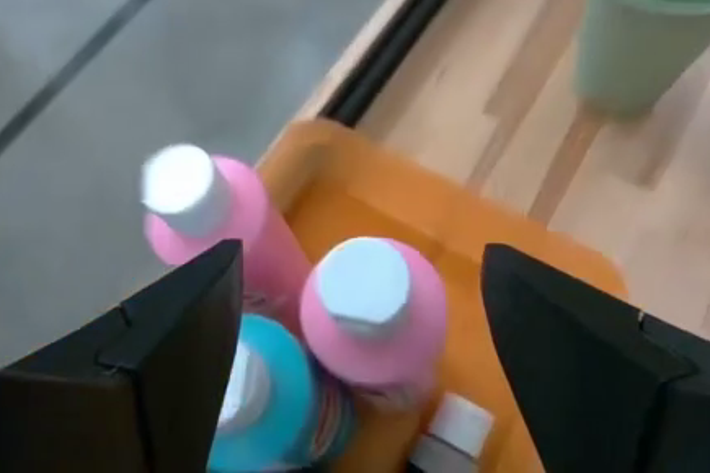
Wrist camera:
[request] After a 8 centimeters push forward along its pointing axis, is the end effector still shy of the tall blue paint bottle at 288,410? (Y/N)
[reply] N.
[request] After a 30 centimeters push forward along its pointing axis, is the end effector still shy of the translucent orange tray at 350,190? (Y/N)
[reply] N.
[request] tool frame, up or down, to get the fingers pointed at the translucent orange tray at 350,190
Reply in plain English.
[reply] In the gripper's frame, the vertical direction toward the translucent orange tray at 350,190 is down.
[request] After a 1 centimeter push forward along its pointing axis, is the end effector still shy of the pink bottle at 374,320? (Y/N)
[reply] Y.
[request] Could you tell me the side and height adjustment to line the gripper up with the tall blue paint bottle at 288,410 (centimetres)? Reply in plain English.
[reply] I'd say 2.0 centimeters left and 6.5 centimeters down.
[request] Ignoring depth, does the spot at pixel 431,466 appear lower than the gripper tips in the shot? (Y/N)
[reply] Y.
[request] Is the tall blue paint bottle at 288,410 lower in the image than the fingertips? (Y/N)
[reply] Y.
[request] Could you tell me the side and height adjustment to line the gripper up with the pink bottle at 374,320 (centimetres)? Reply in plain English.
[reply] 0.5 centimeters right and 3.0 centimeters down should do it.
